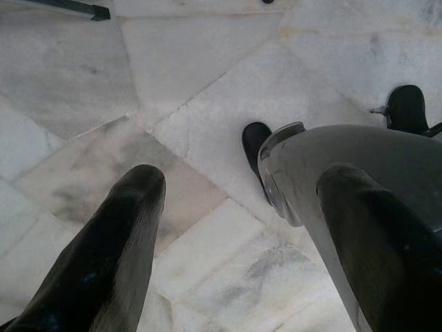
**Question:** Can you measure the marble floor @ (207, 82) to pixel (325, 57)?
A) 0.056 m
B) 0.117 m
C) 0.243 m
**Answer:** C) 0.243 m

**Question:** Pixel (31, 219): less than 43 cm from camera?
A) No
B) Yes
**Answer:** A) No

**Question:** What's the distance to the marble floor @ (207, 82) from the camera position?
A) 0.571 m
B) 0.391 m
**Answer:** A) 0.571 m

